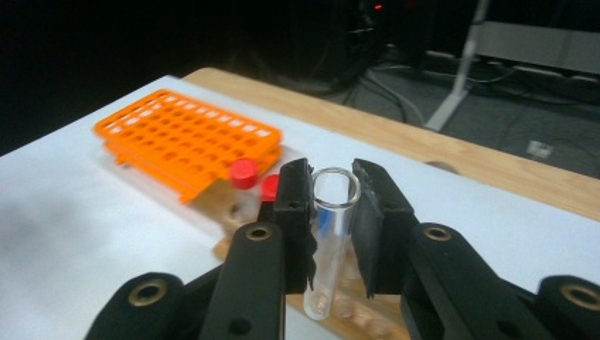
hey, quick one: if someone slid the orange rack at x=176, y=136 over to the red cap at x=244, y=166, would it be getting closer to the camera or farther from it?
closer
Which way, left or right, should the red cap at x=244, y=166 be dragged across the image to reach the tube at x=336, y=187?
right
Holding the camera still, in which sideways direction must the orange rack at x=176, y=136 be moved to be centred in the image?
right
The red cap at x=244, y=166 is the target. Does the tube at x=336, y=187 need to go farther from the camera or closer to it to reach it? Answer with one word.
farther
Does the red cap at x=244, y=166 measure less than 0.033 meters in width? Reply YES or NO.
YES
